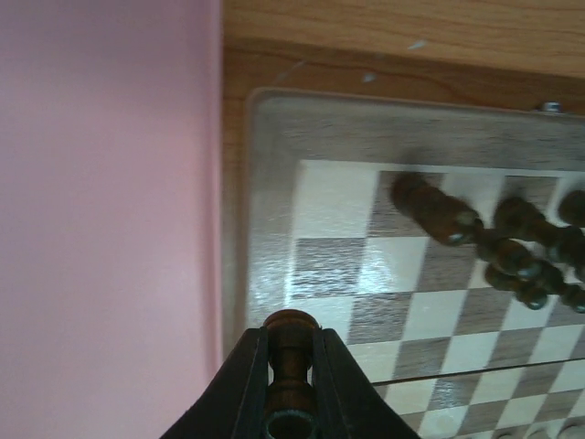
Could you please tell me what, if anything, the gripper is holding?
A dark brown chess piece
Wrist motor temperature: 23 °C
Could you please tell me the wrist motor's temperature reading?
23 °C
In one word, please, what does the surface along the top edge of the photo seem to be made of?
Wood
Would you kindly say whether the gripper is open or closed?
The gripper is closed around something.
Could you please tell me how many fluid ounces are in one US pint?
There are 16 US fluid ounces in one US pint.
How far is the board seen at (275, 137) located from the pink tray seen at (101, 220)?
8.2cm
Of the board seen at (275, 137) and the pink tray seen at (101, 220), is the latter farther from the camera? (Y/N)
Y
